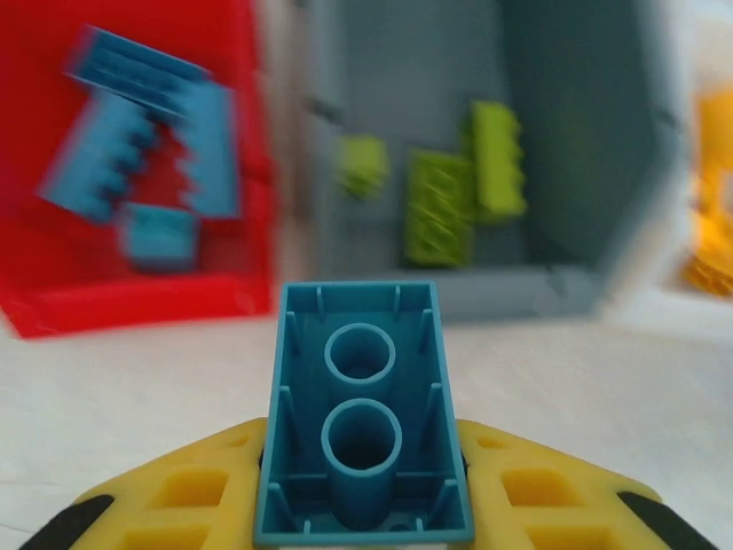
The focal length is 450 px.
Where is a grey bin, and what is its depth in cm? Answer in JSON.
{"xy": [397, 68], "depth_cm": 29.0}
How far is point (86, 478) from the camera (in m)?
0.226
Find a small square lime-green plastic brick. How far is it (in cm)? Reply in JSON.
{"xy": [364, 159], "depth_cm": 24.2}
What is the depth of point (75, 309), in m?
0.202
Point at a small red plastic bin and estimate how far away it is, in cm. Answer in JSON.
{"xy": [105, 295], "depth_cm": 20.0}
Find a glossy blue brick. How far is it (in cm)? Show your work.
Location: (362, 478)
Edge pixels: (269, 415), (452, 413)
Apparent size = sqrt((452 - 269)**2 + (415 - 413)**2) = 183 px
True size ~ 3.2 cm
Distance from the camera = focal length * true size / apparent size = 450 * 3.2 / 183 = 7.9 cm
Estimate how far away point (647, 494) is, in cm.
6.1
